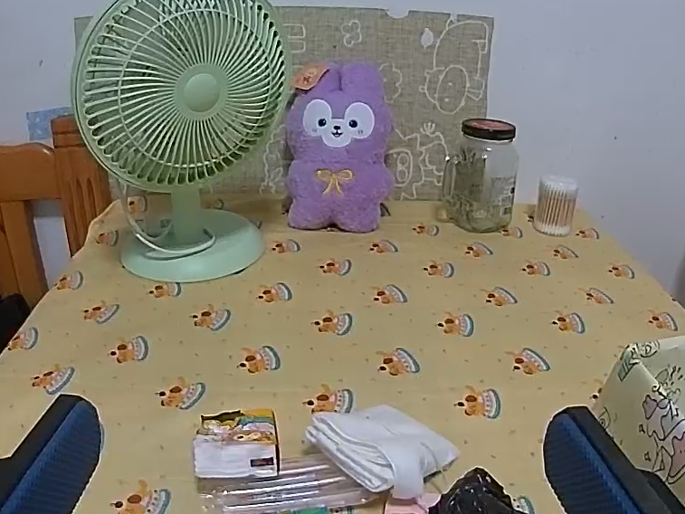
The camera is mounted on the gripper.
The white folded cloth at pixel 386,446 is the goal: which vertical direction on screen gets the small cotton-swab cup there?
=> down
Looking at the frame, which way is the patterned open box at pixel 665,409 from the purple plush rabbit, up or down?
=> down
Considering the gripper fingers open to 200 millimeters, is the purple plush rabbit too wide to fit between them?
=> No
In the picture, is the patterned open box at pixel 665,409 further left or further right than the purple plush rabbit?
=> right
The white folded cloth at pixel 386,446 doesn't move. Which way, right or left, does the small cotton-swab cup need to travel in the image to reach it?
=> left
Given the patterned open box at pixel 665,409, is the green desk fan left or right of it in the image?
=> left
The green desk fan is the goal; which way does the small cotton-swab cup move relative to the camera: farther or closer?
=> closer
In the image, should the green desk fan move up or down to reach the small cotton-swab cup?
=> down
